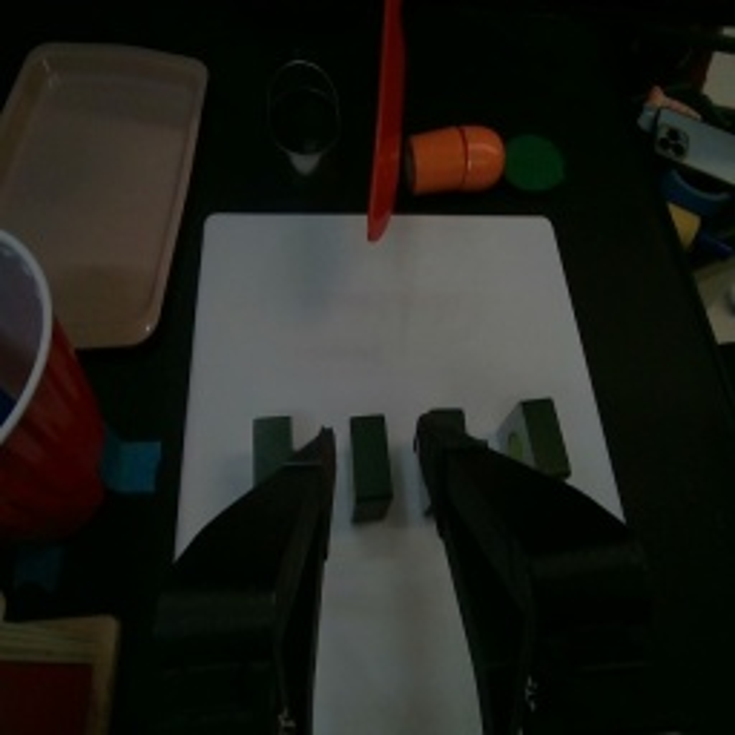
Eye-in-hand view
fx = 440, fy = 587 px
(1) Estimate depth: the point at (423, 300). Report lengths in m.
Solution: 0.300 metres
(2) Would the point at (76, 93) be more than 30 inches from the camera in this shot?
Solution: No
